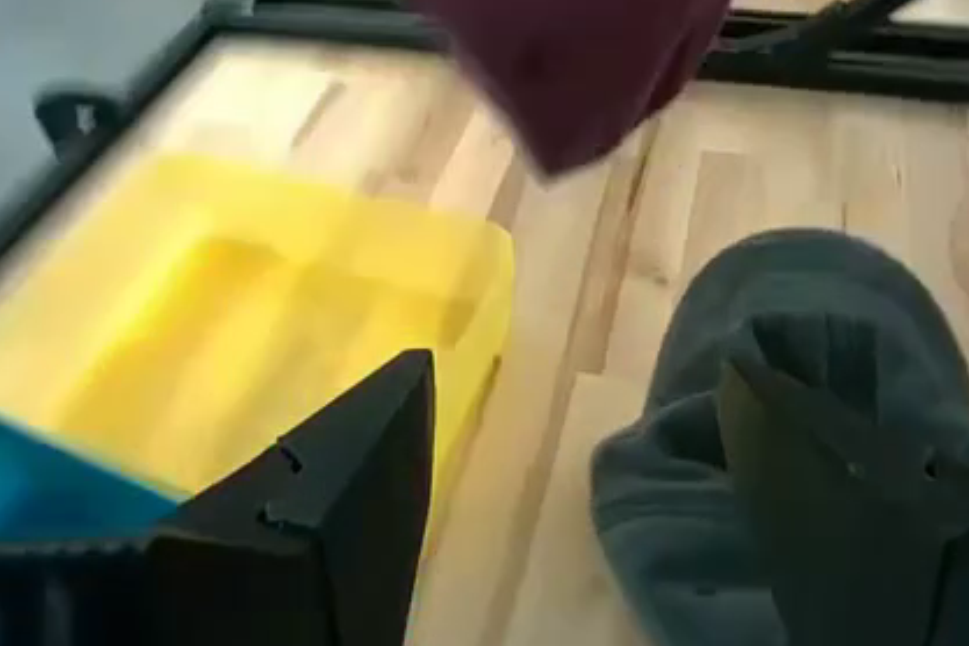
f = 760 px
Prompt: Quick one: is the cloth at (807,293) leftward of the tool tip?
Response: no

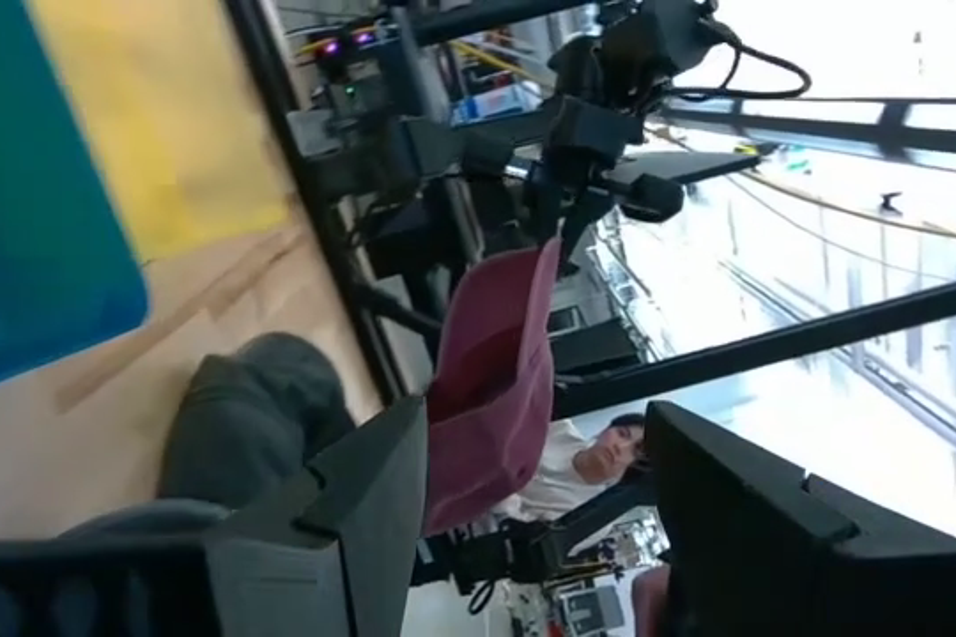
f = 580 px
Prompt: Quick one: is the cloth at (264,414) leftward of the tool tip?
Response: yes

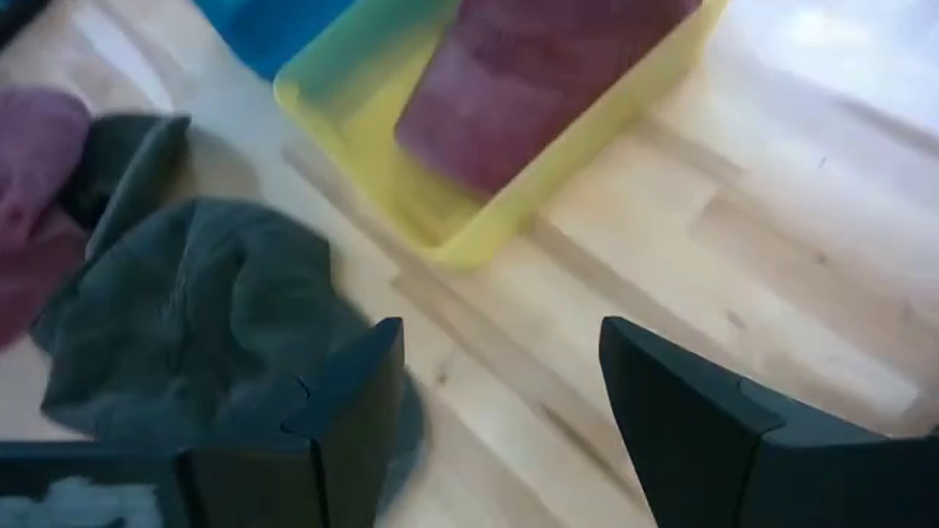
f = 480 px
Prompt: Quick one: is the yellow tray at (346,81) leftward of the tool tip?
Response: yes

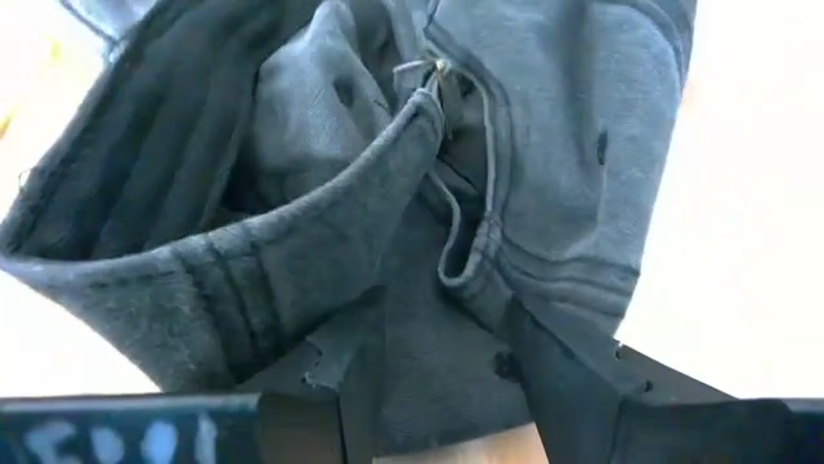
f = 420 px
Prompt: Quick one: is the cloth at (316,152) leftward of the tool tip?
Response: yes

